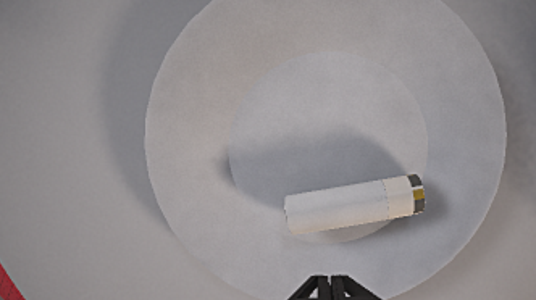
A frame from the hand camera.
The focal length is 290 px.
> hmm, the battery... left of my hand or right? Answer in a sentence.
For the battery, it's right.
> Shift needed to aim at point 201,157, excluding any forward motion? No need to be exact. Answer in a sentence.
Translate 59mm left and 11mm up.
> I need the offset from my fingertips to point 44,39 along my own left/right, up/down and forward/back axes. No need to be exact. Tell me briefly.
178mm left, 96mm up and 96mm forward in the hand's frame.
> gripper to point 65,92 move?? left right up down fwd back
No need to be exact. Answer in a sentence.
I'd say 159mm left, 55mm up and 95mm forward.
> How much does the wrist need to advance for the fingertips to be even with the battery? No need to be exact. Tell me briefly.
62mm or so.
